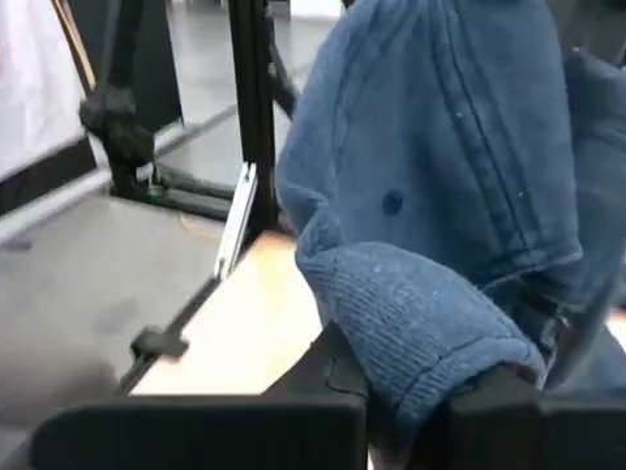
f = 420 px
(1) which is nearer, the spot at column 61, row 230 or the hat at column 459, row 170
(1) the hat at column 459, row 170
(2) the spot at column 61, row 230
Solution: 1
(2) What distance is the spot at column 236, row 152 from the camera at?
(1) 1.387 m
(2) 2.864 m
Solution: 2
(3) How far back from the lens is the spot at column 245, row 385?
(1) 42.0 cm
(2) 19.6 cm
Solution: 1
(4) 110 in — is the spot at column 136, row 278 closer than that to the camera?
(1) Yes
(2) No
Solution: 1
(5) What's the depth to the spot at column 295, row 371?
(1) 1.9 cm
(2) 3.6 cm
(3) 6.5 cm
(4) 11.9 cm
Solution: 3
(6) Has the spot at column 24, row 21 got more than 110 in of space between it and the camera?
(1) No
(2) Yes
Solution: 1
